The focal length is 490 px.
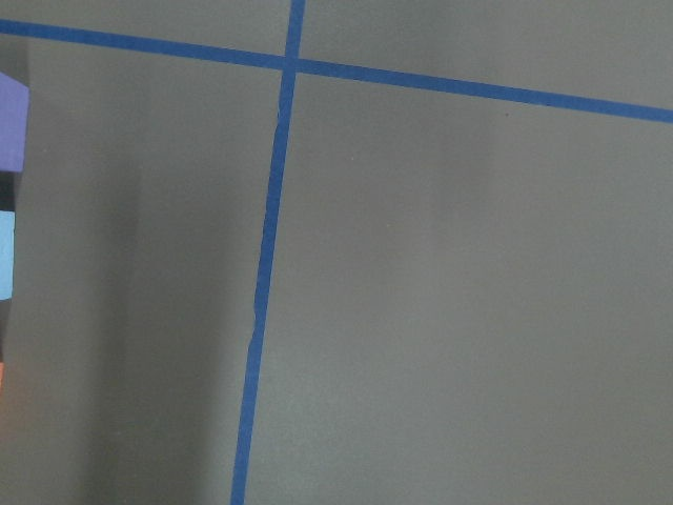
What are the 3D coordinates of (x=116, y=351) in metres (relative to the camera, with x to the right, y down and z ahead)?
(-0.161, 0.074, 0.354)

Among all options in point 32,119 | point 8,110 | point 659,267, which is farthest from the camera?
point 659,267

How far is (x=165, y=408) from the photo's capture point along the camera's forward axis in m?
0.36

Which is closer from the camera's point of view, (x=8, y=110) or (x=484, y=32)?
(x=8, y=110)

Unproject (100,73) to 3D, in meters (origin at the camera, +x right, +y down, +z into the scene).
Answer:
(-0.171, -0.128, 0.350)

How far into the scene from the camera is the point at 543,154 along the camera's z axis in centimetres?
36.6

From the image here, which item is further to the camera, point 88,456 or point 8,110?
point 88,456

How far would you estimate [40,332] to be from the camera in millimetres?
352

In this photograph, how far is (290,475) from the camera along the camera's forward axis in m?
0.36

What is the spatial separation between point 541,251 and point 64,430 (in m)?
0.38

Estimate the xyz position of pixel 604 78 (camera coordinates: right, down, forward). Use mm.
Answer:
(203, -131, 367)

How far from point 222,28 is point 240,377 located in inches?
10.06

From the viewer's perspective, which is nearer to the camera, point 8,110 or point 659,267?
point 8,110

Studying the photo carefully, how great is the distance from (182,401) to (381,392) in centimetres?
14.7

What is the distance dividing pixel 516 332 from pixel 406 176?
14.5cm

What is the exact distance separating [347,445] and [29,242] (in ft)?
0.91

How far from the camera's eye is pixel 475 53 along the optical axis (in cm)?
36.2

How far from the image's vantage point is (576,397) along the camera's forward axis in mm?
372

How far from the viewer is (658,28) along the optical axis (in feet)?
1.21

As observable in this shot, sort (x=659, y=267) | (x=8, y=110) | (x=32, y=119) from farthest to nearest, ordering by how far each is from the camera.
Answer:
(x=659, y=267) > (x=32, y=119) > (x=8, y=110)

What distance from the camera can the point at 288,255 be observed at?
359mm

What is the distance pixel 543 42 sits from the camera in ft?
1.20

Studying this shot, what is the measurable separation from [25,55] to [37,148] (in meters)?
0.07
